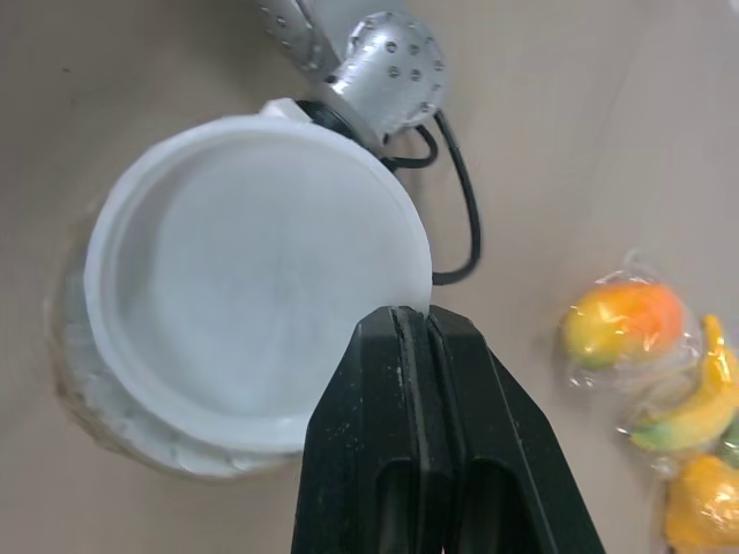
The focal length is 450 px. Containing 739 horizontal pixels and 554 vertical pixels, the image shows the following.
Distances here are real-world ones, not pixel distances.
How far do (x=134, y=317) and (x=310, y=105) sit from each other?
5.69 inches

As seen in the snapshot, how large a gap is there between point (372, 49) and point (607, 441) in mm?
339

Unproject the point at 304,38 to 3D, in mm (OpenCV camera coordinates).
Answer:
(-32, -114, 215)

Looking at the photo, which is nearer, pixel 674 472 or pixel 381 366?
pixel 381 366

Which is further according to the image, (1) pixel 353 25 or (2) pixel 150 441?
(1) pixel 353 25

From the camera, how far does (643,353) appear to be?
1.040 ft

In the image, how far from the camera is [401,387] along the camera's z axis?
0.066 m

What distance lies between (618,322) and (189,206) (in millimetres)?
311

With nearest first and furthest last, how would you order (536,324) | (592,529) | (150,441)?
(592,529), (150,441), (536,324)

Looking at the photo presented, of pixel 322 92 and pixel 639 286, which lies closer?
pixel 322 92

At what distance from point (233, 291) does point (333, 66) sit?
0.498 ft

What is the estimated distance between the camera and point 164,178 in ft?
0.296

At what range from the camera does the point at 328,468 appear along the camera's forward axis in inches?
2.29

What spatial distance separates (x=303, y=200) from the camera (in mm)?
104

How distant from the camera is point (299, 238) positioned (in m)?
0.106

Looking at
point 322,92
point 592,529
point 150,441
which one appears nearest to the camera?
point 592,529

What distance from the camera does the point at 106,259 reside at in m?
0.087

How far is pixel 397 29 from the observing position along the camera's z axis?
208 millimetres

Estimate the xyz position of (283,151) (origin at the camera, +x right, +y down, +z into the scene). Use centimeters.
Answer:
(-1.9, -2.8, 9.9)

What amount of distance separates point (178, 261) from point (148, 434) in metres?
0.039

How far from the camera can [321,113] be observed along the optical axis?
0.206 meters

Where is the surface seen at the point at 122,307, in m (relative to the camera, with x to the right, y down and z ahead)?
(-0.051, 0.006, 0.092)
